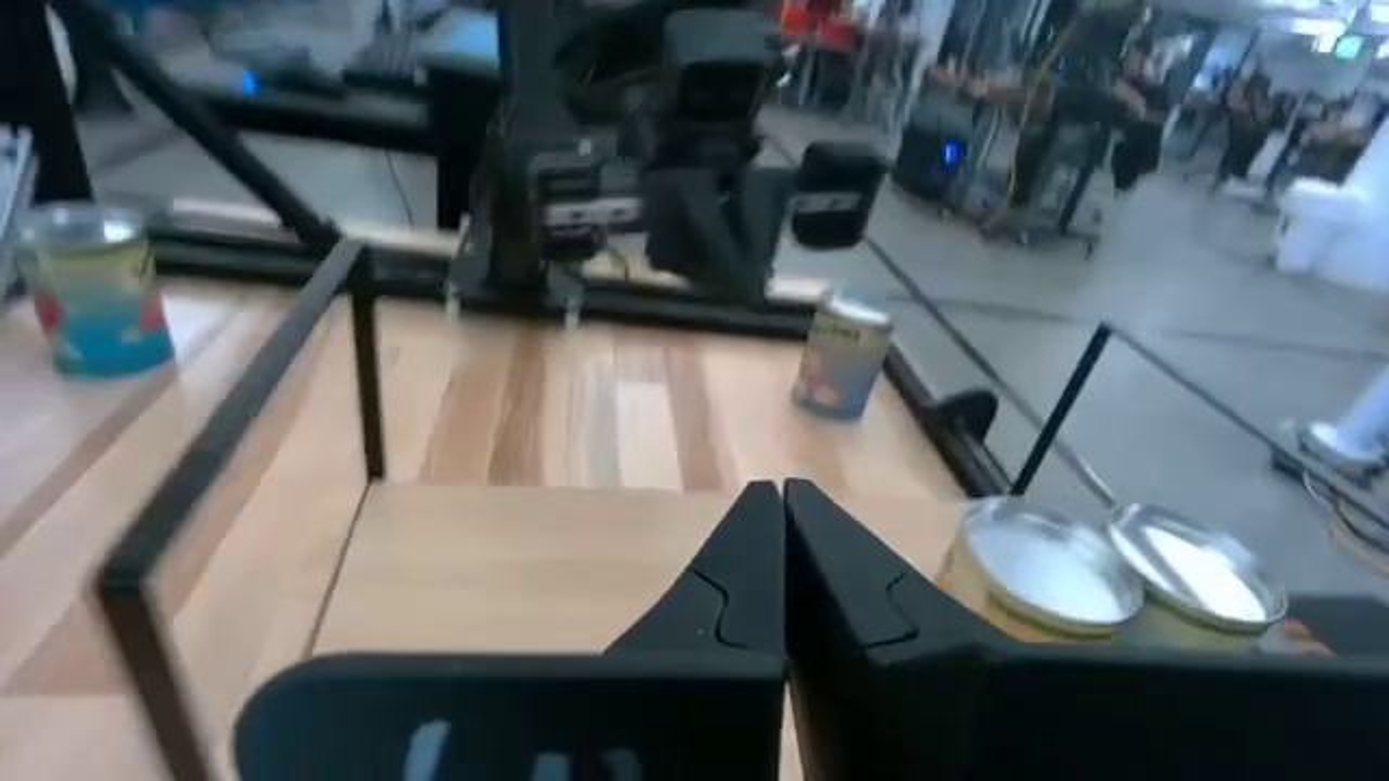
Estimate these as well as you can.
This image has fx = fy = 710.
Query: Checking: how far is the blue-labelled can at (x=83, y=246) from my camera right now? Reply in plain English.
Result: About 431 mm.
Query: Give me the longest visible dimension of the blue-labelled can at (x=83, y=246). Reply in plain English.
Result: It measures roughly 114 mm.
